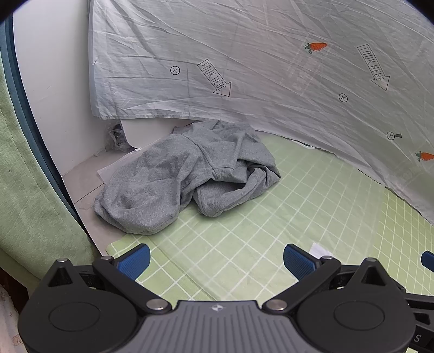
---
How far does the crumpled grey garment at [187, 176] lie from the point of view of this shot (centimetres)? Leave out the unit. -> 41.3
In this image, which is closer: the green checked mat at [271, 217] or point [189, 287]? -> point [189, 287]
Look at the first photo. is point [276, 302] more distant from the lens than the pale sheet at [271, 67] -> no
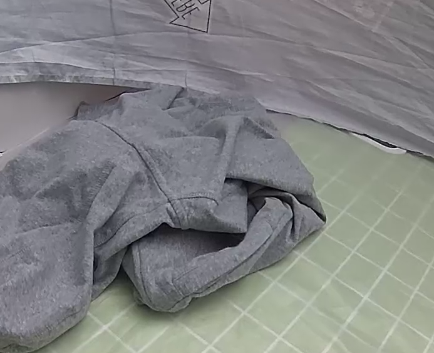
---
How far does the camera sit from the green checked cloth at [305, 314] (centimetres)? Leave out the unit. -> 39.5
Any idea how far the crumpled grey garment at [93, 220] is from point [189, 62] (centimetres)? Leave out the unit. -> 33.6
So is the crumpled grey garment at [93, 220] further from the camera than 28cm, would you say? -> yes
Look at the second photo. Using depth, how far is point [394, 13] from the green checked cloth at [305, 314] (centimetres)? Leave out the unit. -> 42.2
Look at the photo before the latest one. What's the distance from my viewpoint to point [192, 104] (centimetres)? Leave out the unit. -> 57.6
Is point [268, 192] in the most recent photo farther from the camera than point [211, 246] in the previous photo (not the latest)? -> yes
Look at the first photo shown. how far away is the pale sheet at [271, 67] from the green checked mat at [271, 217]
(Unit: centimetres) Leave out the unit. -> 44.8
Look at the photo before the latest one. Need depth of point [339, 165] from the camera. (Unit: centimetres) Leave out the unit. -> 53.8
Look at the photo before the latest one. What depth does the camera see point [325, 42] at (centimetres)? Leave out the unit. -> 38.9
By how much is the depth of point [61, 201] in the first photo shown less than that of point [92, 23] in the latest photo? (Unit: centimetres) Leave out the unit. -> 28.9
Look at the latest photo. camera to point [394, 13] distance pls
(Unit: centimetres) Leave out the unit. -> 57.6
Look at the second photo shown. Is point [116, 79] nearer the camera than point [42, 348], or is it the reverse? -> point [42, 348]
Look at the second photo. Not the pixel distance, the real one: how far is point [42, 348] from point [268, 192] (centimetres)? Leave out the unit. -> 26.0
